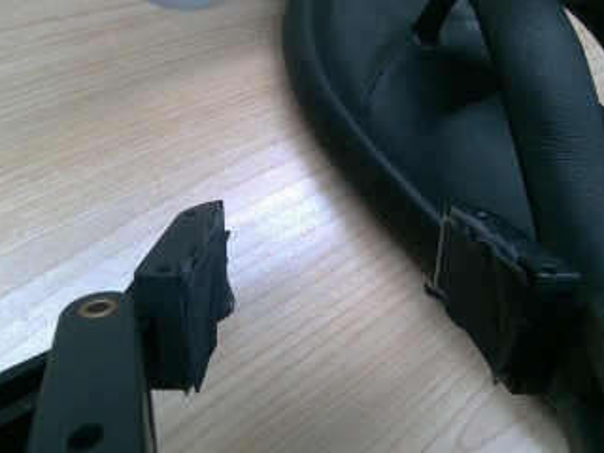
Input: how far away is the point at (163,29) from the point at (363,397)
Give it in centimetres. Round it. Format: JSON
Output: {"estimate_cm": 17}
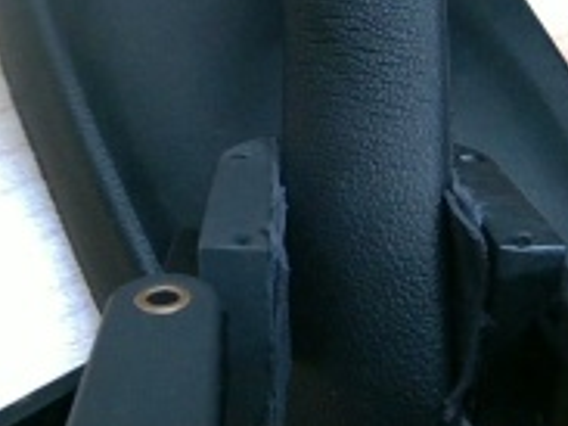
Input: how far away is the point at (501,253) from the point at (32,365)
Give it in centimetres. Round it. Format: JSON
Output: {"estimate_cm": 9}
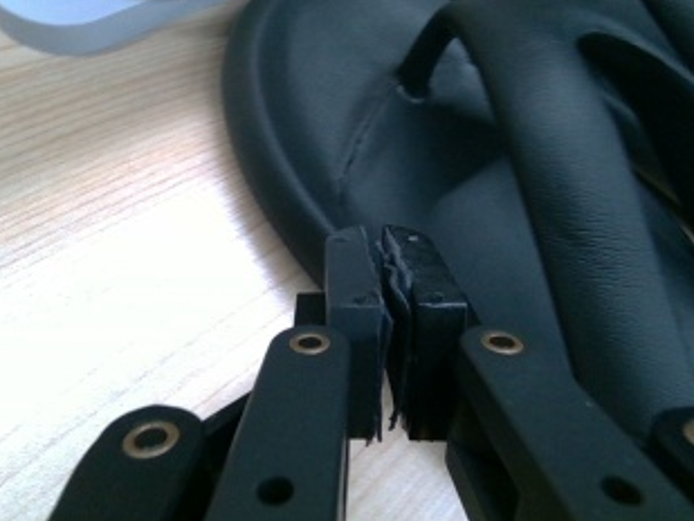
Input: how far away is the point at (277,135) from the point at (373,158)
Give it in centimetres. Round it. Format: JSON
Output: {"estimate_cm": 3}
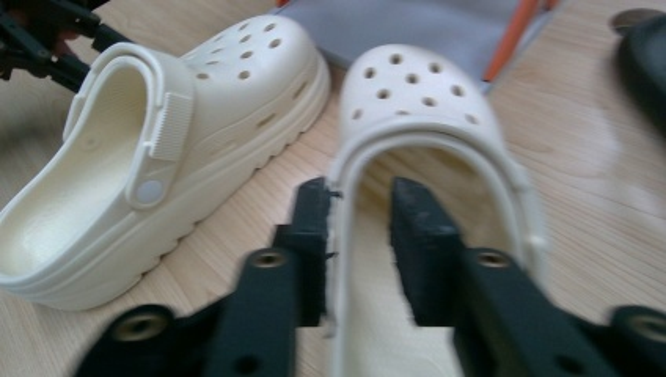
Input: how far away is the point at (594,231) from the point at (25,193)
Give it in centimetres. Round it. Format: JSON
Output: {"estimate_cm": 35}
